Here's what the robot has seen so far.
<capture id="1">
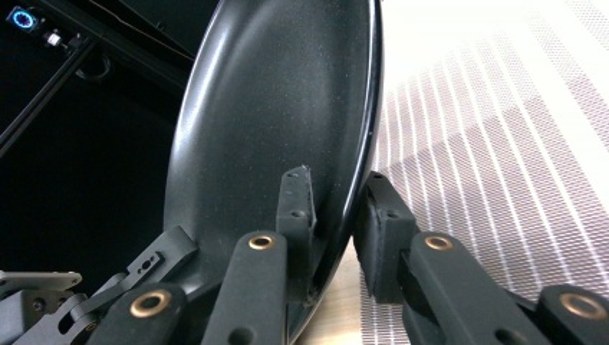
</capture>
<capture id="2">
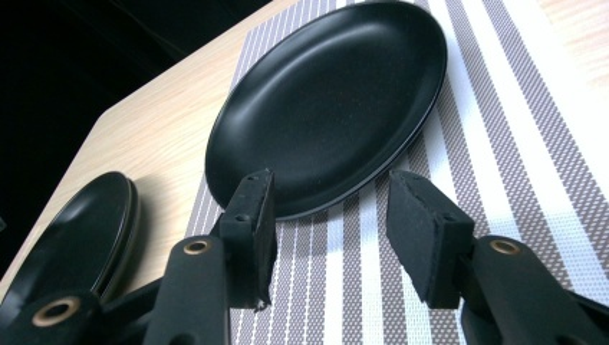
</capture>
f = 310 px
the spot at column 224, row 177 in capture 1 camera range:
0.209 m
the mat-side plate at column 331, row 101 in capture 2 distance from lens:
0.268 m
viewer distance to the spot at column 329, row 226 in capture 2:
0.207 m
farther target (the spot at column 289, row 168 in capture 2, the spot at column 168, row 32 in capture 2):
the spot at column 168, row 32 in capture 2
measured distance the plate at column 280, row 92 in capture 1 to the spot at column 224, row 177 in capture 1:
0.069 m
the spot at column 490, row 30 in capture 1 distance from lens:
0.251 m
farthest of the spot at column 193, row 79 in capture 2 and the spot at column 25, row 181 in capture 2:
the spot at column 25, row 181 in capture 2
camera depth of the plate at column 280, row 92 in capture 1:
0.181 m
